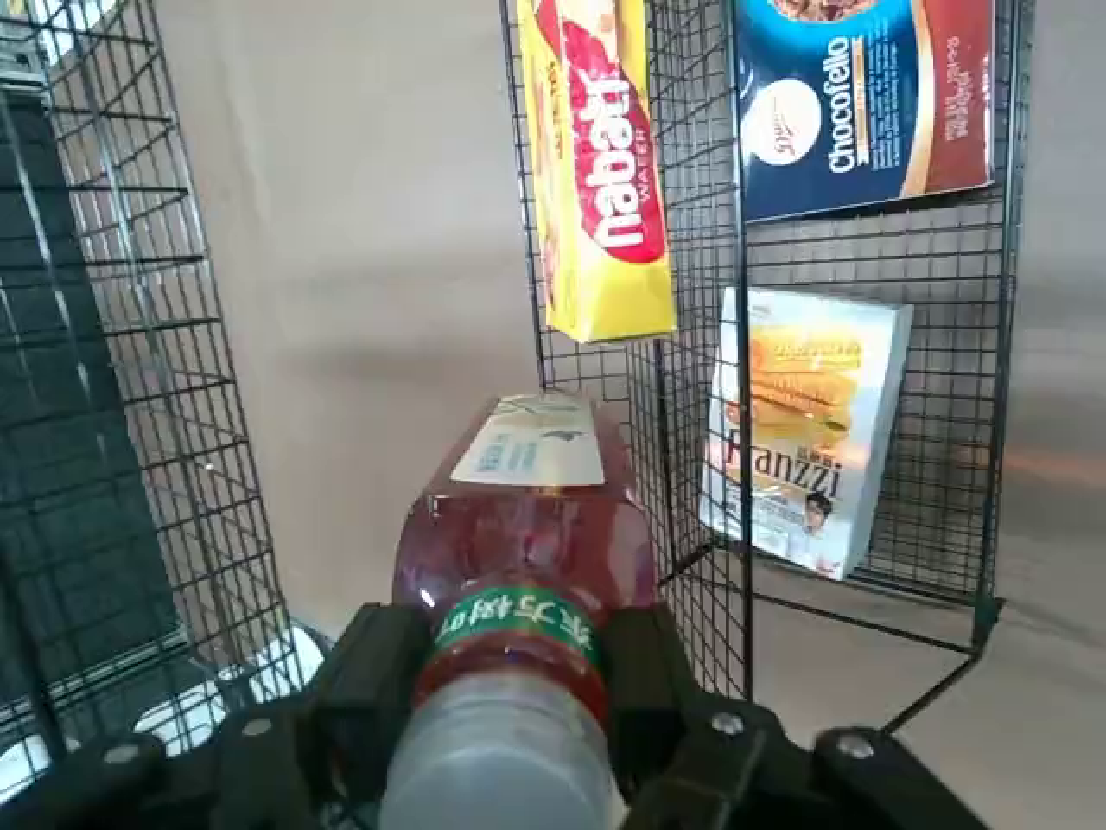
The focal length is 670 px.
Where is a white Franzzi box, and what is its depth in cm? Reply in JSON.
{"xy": [826, 355], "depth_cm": 36.0}
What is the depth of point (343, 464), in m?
0.842
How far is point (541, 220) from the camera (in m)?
0.300
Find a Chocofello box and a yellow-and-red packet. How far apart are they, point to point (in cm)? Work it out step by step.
Chocofello box: at (866, 94), depth ≈ 30.8 cm
Yellow-and-red packet: at (600, 211), depth ≈ 23.0 cm
Offset across the image ≈ 15.2 cm
Depth offset = 30.8 - 23.0 = 7.8 cm
Total distance = sqrt(offset across the image^2 + depth offset^2) = sqrt(15.2^2 + 7.8^2) = 17.1 cm
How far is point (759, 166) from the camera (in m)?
0.355
